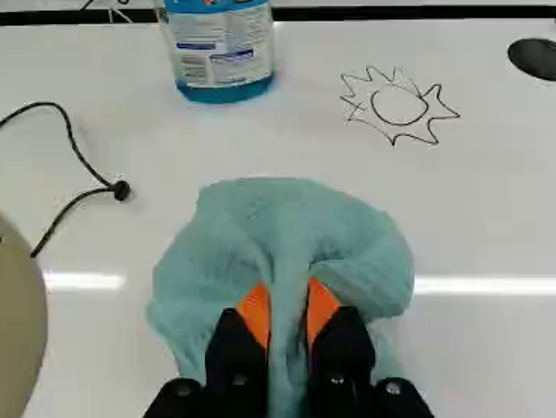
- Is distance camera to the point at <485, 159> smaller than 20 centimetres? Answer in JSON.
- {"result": false}
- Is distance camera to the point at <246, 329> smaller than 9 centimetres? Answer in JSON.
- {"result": false}
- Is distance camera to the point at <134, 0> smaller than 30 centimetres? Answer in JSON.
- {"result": false}
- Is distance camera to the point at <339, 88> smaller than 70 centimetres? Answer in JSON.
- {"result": true}
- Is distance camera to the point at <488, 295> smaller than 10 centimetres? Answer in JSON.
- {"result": false}
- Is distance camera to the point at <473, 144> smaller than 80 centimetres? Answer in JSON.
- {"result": true}
